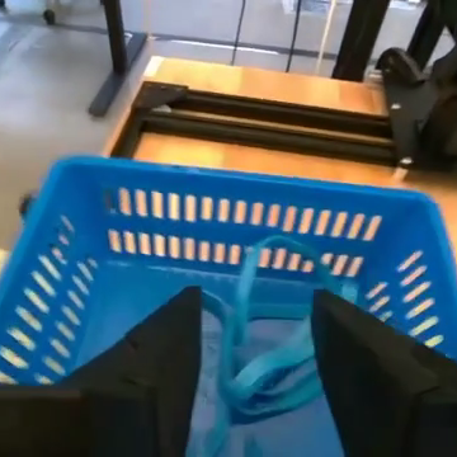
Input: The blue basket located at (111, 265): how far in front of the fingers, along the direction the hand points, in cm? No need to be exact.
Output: Roughly 7 cm ahead of the tips.
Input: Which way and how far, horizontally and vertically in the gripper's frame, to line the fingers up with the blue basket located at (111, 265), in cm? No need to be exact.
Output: Move the gripper 6 cm to the left and 2 cm down.
